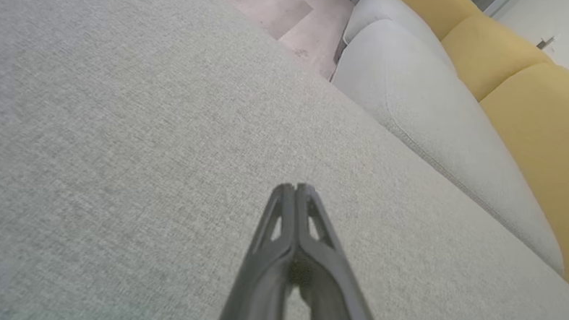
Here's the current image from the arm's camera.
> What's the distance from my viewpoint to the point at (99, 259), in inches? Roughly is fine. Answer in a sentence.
Seen from the camera, the point at (99, 259) lies at a depth of 5 in.
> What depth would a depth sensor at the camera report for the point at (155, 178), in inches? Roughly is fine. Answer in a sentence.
The range from the camera to the point at (155, 178) is 7 in.
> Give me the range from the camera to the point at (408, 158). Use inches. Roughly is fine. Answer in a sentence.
The point at (408, 158) has a depth from the camera of 16 in.
